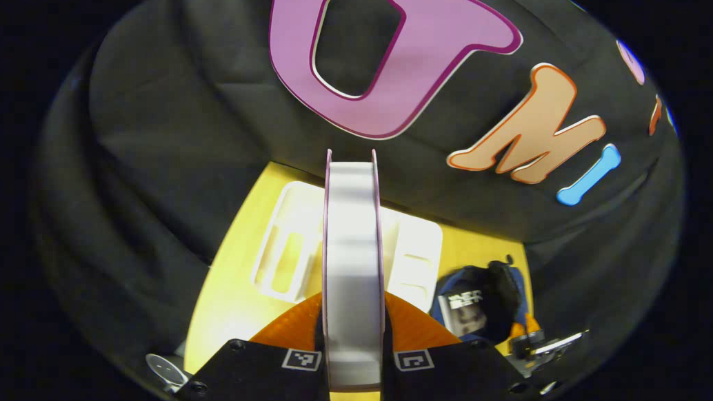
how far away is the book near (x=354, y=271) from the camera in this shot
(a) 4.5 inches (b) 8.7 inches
(a) 4.5 inches
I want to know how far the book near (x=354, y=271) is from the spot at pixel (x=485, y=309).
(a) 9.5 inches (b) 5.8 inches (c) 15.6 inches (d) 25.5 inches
(d) 25.5 inches
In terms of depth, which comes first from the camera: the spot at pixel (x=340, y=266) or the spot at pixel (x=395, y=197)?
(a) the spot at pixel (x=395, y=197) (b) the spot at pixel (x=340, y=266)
(b) the spot at pixel (x=340, y=266)
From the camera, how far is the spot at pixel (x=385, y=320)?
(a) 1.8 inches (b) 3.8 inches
(b) 3.8 inches
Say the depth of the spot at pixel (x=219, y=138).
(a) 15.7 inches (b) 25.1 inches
(a) 15.7 inches
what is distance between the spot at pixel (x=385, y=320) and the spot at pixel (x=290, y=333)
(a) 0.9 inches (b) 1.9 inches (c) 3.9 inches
(b) 1.9 inches
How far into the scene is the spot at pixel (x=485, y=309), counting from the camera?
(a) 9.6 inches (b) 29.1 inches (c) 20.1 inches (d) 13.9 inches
(c) 20.1 inches
